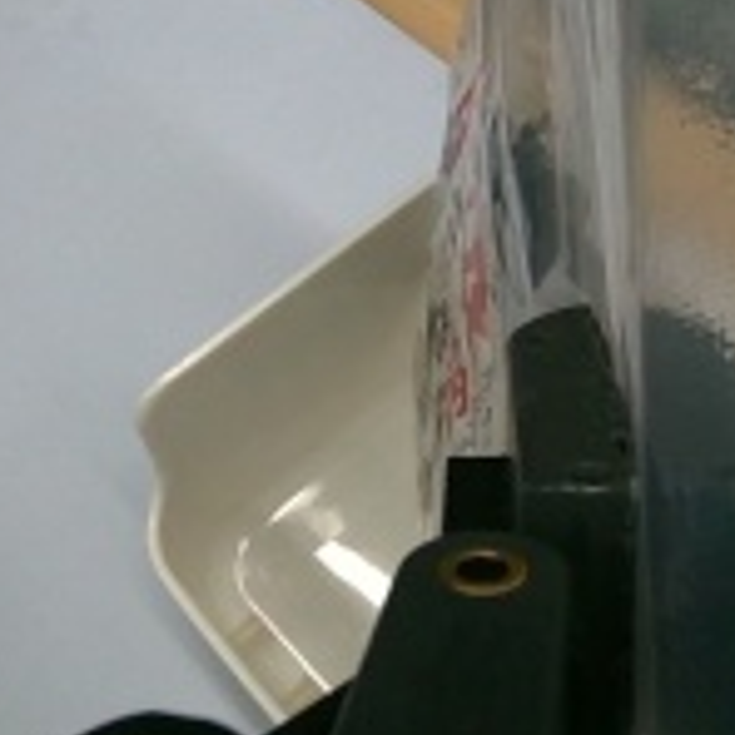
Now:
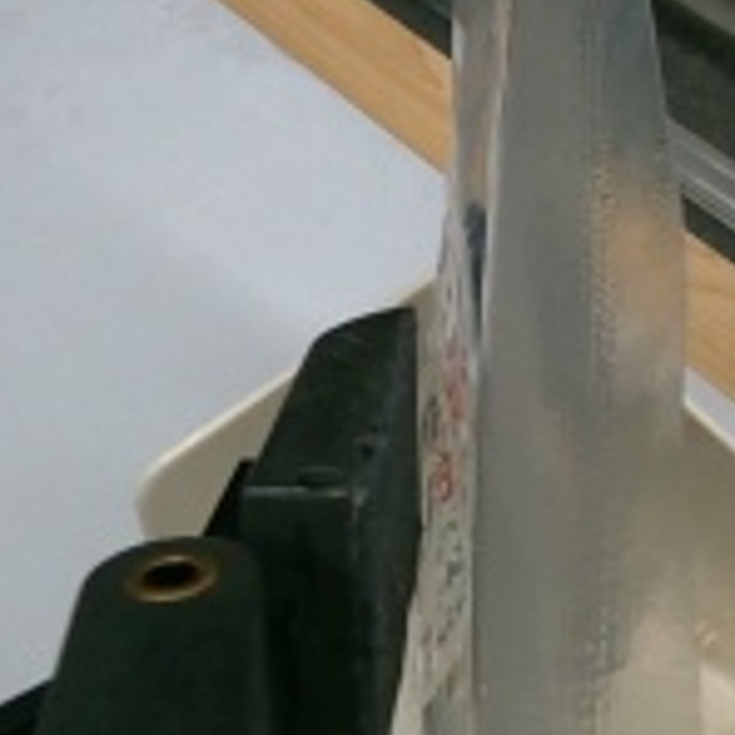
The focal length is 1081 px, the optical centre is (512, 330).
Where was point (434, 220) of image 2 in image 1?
[440, 115]
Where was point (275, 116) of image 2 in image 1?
[279, 14]
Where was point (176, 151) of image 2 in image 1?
[180, 56]
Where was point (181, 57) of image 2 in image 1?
out of view
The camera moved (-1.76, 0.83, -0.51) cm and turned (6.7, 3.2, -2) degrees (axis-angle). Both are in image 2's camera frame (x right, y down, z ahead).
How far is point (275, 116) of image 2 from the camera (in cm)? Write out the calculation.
Match in image 1: (279, 14)
Lens distortion: small
Without the rotation = (279, 14) rotated by (-6.7, -3.2, 2) degrees = (231, 135)
Disparity in x = 231 − 275 = -44 px
Pixels from centre = 231 − 512 = -281 px
Depth = (focal length × move right − pixels from centre × move ahead) / disparity = (1081 × (-1.76) − (-281) × (-0.51)) / (-44) = (-1902.56 − 143.31) / (-44) = -2045.87 / (-44) = 46.5 cm
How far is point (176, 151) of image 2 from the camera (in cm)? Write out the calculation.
Match in image 1: (180, 56)
Lens distortion: small
Without the rotation = (180, 56) rotated by (-6.7, -3.2, 2) degrees = (129, 171)
Disparity in x = 129 − 176 = -47 px
Pixels from centre = 129 − 512 = -383 px
Depth = (focal length × move right − pixels from centre × move ahead) / disparity = (1081 × (-1.76) − (-383) × (-0.51)) / (-47) = (-1902.56 − 195.33) / (-47) = -2097.89 / (-47) = 44.6 cm
